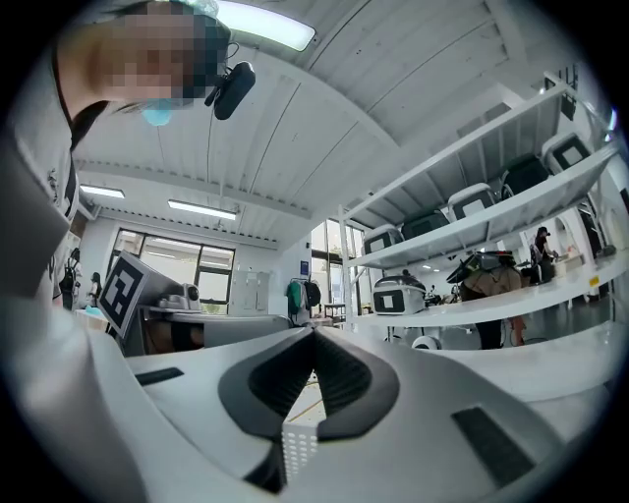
Q1. I'd like the distance from the camera to the surface at (191, 269).
A1. 2.80 meters.

Q2. I'd like the distance from the camera to the surface at (299, 297).
A2. 3.34 meters.

Q3. I'd like the distance from the camera to the surface at (401, 320).
A3. 0.70 meters.

Q4. I'd like the distance from the camera to the surface at (255, 129).
A4. 1.26 meters.

Q5. I'd like the distance from the camera to the surface at (305, 297).
A5. 3.43 meters.

Q6. I'd like the distance from the camera to the surface at (312, 236).
A6. 4.62 meters.

